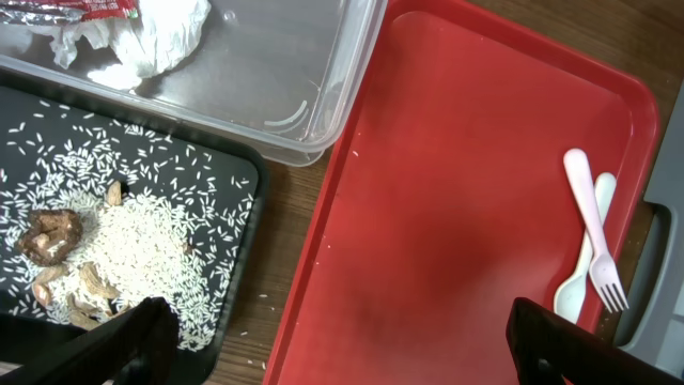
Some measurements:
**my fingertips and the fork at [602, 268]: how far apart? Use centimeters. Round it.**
35 cm in a straight line.

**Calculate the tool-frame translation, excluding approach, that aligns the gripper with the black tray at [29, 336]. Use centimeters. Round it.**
You'd move 23 cm left and 14 cm down.

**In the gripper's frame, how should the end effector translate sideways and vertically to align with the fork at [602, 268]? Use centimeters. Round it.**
Move 25 cm right and 14 cm down.

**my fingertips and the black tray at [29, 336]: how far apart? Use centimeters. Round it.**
29 cm in a straight line.

